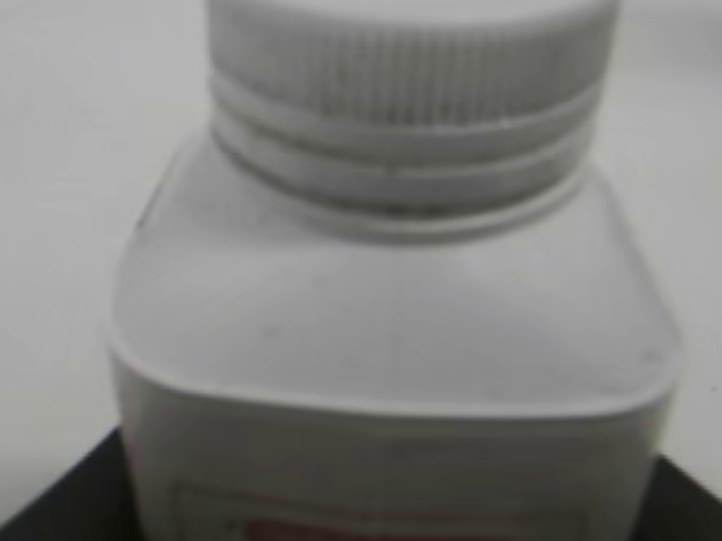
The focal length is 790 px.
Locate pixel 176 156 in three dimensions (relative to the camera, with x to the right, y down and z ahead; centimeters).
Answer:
(-6.5, -4.0, 27.7)

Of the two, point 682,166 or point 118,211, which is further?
point 682,166

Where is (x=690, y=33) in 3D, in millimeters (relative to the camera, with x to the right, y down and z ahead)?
(172, -124, 411)

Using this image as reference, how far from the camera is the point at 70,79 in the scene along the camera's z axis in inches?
12.69

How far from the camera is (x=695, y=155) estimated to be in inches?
11.94

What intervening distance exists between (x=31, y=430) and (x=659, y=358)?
154 mm

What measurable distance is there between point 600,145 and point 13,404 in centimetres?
22.5

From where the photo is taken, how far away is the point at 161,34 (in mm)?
366

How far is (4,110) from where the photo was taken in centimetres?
29.8

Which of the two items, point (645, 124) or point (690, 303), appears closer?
point (690, 303)

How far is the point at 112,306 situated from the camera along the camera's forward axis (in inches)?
8.14

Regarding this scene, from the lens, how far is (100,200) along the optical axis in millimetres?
254

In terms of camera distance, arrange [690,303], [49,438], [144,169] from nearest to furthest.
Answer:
[49,438], [690,303], [144,169]

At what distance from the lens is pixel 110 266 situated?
0.744 ft

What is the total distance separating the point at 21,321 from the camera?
20.7 centimetres

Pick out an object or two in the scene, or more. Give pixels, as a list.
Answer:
- cap (413, 5)
- bottle (392, 375)

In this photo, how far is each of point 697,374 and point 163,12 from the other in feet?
0.995

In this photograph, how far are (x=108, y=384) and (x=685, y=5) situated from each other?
0.396 metres
